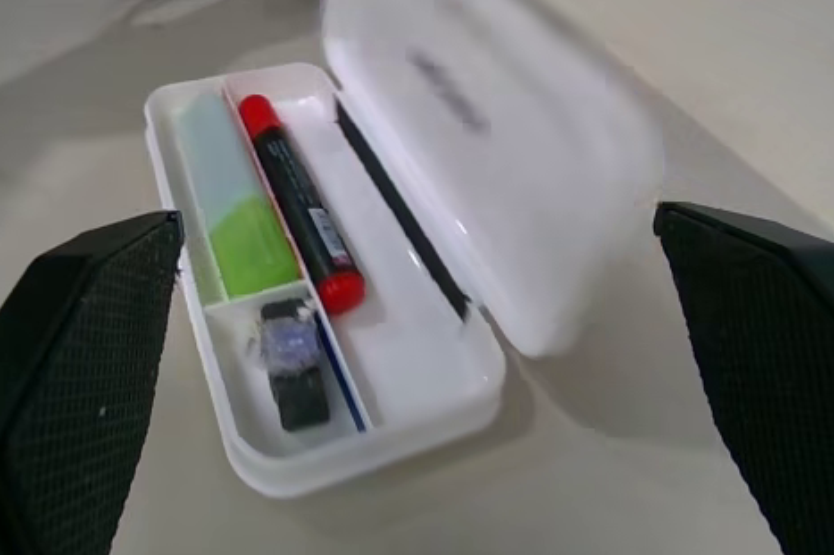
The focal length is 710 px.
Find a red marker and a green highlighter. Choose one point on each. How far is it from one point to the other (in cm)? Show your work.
Red marker: pixel (334, 273), depth ~ 23.1 cm
Green highlighter: pixel (256, 259), depth ~ 23.5 cm
Difference in the image plane ~ 2.7 cm
Depth difference = 23.5 - 23.1 = 0.4 cm
Total distance = sqrt(difference in the image plane**2 + depth difference**2) = sqrt(2.7**2 + 0.4**2) = 2.7 cm
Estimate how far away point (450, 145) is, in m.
0.243
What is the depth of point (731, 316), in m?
0.082
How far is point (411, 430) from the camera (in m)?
0.199
